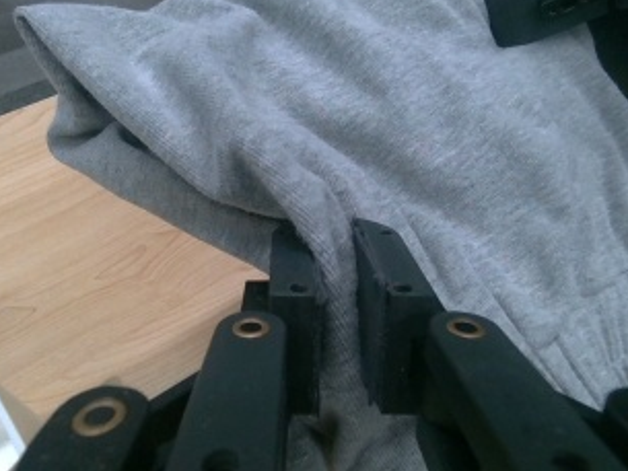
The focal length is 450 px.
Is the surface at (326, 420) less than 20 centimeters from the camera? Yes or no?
yes
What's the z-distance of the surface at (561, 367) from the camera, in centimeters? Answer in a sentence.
The surface at (561, 367) has a depth from the camera of 16.1 centimeters.
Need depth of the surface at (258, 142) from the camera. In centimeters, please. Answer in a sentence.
In camera coordinates, the surface at (258, 142) has a depth of 10.0 centimeters.
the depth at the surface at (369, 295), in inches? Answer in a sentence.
From the viewpoint of this photo, the surface at (369, 295) is 3.5 inches away.
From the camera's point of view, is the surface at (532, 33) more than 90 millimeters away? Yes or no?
yes
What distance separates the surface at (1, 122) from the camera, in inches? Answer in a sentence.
The distance between the lens and the surface at (1, 122) is 13.5 inches.
